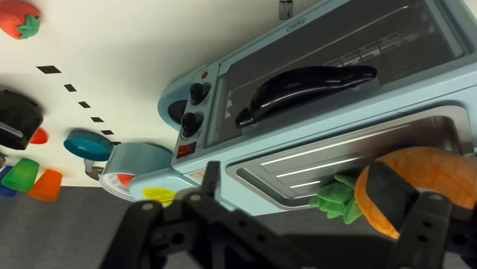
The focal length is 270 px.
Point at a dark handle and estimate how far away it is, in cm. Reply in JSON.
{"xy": [303, 84], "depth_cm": 24.5}
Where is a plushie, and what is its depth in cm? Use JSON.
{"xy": [19, 14], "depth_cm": 38.5}
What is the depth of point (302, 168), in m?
0.32
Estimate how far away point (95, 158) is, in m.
0.75
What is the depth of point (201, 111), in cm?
37.3
